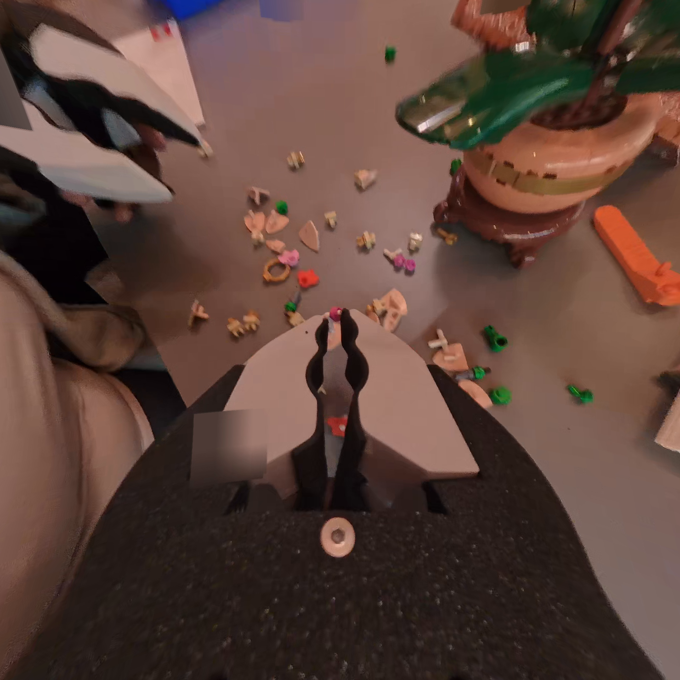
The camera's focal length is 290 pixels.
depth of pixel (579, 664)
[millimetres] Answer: About 37 mm.
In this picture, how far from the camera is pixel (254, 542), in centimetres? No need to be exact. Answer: About 5 cm.
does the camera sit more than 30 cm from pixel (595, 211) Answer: No.
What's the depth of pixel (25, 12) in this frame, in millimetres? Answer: About 150 mm.
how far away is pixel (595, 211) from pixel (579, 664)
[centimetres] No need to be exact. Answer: About 25 cm.
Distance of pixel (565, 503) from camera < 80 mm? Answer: No.
